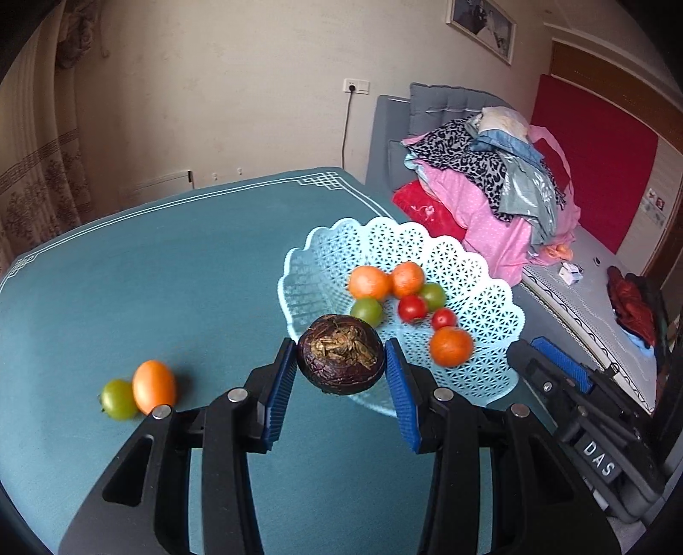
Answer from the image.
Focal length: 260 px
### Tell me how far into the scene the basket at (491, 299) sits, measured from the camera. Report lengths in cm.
In camera coordinates, the basket at (491, 299) has a depth of 23.7 centimeters.

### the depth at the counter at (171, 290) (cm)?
The z-distance from the camera to the counter at (171, 290) is 24.5 centimeters.

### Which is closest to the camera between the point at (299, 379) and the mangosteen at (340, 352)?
Of the point at (299, 379) and the mangosteen at (340, 352), the shallower in depth is the mangosteen at (340, 352).

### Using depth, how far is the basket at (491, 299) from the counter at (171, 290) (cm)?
The 3D distance between the basket at (491, 299) and the counter at (171, 290) comes to 34.0 centimeters.

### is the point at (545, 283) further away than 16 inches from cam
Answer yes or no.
yes

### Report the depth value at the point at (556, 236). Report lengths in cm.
In camera coordinates, the point at (556, 236) has a depth of 105.7 centimeters.

